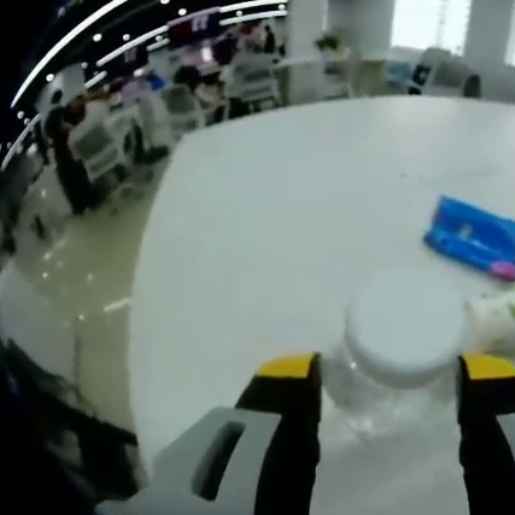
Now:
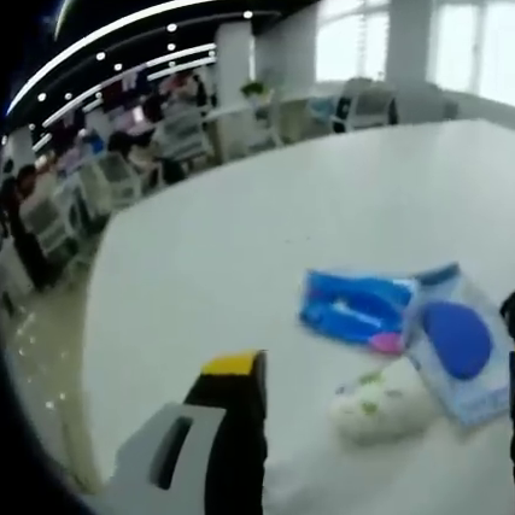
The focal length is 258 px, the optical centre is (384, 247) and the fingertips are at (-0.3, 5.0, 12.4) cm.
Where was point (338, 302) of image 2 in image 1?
[464, 230]
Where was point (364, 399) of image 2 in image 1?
[510, 303]
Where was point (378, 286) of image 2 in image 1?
[503, 221]
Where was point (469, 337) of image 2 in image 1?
out of view
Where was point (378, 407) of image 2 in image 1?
out of view
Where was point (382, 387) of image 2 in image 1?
out of view
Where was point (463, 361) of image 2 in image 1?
out of view
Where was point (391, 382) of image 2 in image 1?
out of view
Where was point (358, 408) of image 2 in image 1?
[506, 309]
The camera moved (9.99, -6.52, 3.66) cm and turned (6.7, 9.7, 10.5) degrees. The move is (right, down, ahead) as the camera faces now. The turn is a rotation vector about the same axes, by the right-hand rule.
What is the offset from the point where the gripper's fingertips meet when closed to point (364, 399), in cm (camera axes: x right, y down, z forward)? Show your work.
Same point in image 1: (510, 303)
Lens distortion: too large to triangulate
Depth ≈ 17.6 cm
Right of the camera ≈ -1.6 cm
Down from the camera ≈ 11.9 cm
From the fingertips = (right, down, depth) − fingertips = (-1.6, 11.9, 17.6) − (-0.3, 5.0, 12.4) = (-1.3, 6.9, 5.2) cm
If I closed now, would that point be between the fingertips? no
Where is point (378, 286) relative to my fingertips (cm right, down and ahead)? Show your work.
Same point in image 1: (503, 221)
Lens distortion: too large to triangulate
Depth ≈ 29.0 cm
Right of the camera = (x − centre x) × depth / focal length = (378 − 384) × 29.0 / 258 = -0.7 cm
Down from the camera = (y − centre y) × depth / focal length = (286 − 247) × 29.0 / 258 = 4.4 cm
From the fingertips = (right, down, depth) − fingertips = (-0.7, 4.4, 29.0) − (-0.3, 5.0, 12.4) = (-0.4, -0.6, 16.6) cm
If I closed now, would that point be between the fingertips? no
